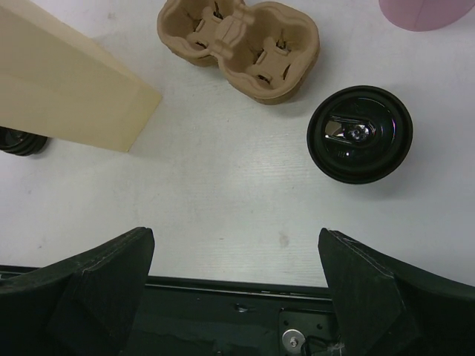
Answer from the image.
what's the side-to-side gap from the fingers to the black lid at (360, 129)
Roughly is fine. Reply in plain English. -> Looks like 4 inches right.
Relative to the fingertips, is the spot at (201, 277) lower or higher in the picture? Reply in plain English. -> The spot at (201, 277) is lower in the picture.
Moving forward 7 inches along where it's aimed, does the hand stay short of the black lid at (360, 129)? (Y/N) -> N
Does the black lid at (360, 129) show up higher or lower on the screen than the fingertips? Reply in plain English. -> The black lid at (360, 129) is higher in the image.
